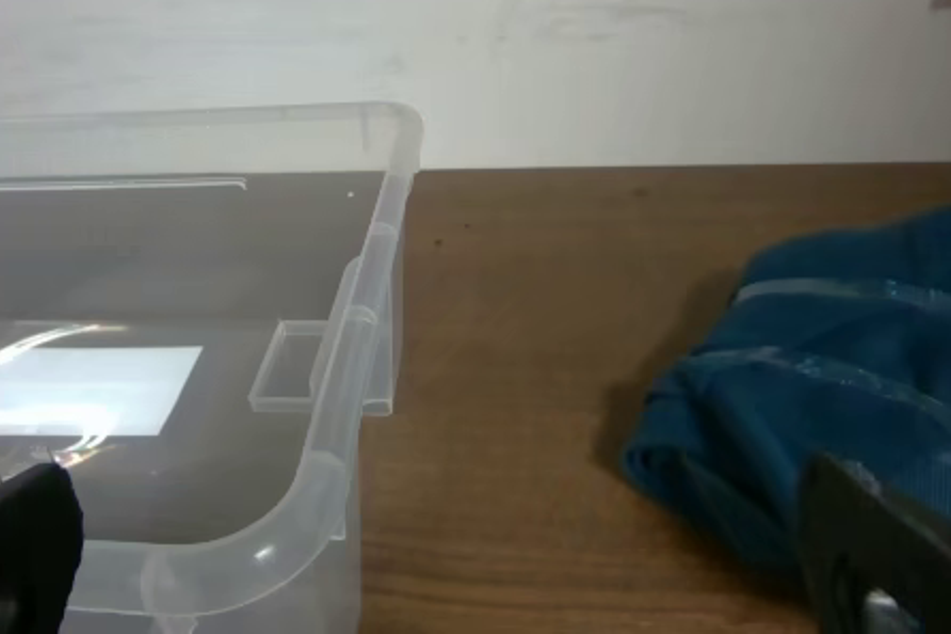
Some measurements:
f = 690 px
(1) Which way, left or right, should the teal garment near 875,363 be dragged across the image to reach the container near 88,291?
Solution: left
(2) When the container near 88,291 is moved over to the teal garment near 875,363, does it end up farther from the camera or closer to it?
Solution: closer
